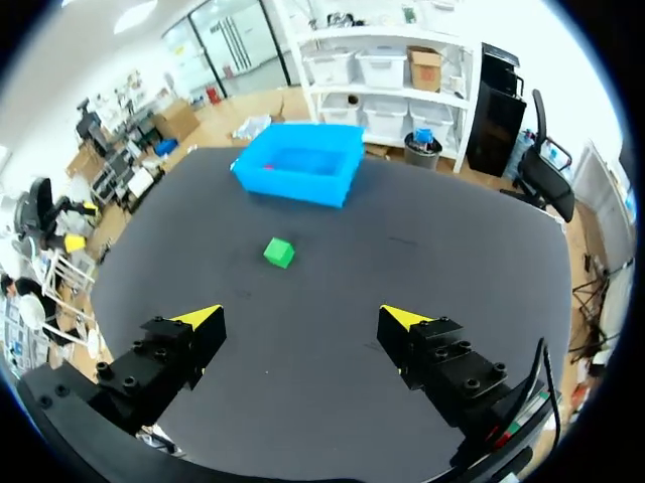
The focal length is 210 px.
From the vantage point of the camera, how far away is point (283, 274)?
31.7 centimetres

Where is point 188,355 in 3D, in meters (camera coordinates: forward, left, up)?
(0.057, 0.043, -0.042)

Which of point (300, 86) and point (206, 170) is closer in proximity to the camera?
point (206, 170)

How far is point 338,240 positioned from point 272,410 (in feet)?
0.88

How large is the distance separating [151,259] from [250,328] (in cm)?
32.1

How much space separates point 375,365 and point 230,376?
20.1cm

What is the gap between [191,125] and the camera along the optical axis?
8.629 ft

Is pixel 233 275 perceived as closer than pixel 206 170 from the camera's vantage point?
Yes

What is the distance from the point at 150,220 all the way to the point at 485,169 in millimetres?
1996

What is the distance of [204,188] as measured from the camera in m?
0.49

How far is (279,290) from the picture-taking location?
303 mm

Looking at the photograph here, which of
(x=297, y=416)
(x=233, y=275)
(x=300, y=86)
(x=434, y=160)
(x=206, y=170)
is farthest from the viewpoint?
(x=300, y=86)

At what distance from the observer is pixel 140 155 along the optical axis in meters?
2.55

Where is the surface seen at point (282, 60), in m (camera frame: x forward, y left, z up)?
(2.561, 0.450, 2.820)

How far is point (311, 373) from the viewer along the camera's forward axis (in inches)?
9.02

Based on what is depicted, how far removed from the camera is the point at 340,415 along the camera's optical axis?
0.626 ft

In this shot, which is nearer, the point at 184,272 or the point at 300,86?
the point at 184,272

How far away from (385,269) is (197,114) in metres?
4.42

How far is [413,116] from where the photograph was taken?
3.646 ft

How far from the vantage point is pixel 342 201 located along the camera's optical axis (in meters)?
0.35

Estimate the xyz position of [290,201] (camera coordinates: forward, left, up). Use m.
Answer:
(0.396, 0.037, 0.063)

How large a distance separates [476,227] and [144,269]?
0.69 meters

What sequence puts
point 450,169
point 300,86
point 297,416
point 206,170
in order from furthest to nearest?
1. point 300,86
2. point 450,169
3. point 206,170
4. point 297,416
